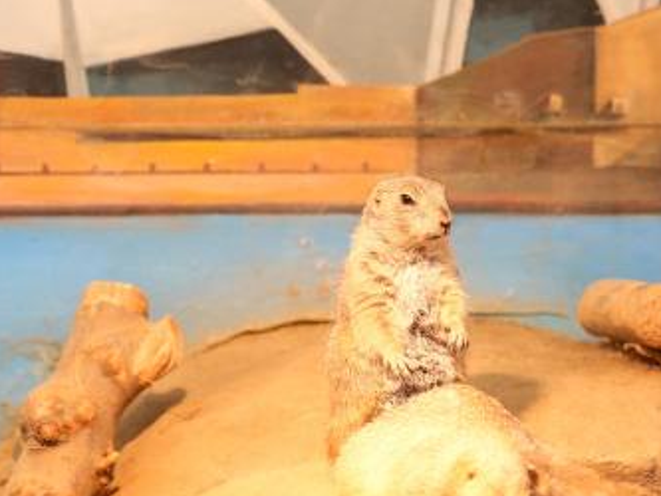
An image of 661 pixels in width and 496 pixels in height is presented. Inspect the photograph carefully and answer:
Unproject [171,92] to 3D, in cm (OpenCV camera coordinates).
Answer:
(-70, -69, 645)

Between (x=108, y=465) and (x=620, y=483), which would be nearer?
(x=620, y=483)

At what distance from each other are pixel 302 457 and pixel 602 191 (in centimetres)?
207

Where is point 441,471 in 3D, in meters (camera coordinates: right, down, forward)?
(0.27, 0.55, 3.56)

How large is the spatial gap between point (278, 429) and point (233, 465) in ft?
0.72

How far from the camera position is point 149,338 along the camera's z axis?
566 cm

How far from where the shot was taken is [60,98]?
21.0 feet

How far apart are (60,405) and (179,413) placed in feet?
2.79

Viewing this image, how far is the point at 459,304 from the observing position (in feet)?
15.0

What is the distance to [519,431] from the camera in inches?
156

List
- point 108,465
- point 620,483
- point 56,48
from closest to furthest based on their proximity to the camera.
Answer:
point 620,483 → point 108,465 → point 56,48

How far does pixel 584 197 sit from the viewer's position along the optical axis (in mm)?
6424

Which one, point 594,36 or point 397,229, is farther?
point 594,36

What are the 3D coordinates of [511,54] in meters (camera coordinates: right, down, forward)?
(0.80, -0.86, 6.46)

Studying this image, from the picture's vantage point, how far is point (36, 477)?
5.08m

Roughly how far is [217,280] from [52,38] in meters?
1.27

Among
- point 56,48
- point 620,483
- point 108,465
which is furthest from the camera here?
point 56,48

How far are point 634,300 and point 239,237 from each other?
1.82 m

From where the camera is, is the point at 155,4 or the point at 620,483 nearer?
the point at 620,483

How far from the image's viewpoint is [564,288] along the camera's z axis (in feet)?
21.0

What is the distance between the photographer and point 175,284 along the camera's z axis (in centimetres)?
642

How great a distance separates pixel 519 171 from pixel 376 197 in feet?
6.34

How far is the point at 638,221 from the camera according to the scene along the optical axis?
20.9ft
